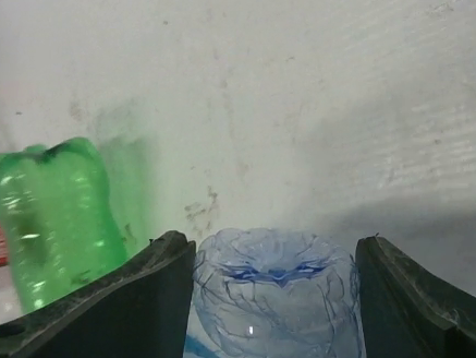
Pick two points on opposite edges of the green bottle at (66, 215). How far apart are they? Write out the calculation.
True size ~ 5.4 cm
Opposite edges: (5, 235), (108, 203)
Size in the image = sqrt((108 - 5)**2 + (235 - 203)**2) = 108 px
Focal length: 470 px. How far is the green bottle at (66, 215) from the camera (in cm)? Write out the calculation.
Distance = focal length * true size / size in the image = 470 * 5.4 / 108 = 23.5 cm
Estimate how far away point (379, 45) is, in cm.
17.2
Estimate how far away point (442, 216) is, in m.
0.163
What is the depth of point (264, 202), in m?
0.214
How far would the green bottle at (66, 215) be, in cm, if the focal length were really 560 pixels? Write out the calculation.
Distance = focal length * true size / size in the image = 560 * 5.4 / 108 = 28.0 cm
